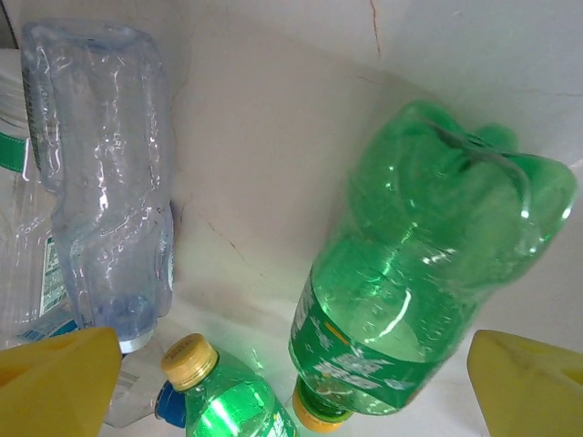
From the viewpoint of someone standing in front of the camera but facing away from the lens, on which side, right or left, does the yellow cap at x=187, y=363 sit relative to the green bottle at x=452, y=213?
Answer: Left
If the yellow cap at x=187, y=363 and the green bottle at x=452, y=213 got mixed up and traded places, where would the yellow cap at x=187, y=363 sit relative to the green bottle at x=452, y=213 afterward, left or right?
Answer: Right
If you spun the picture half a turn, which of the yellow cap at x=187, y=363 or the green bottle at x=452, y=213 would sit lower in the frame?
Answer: The green bottle
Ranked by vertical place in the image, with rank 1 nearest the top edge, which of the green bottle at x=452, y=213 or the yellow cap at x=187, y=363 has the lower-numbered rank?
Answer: The green bottle
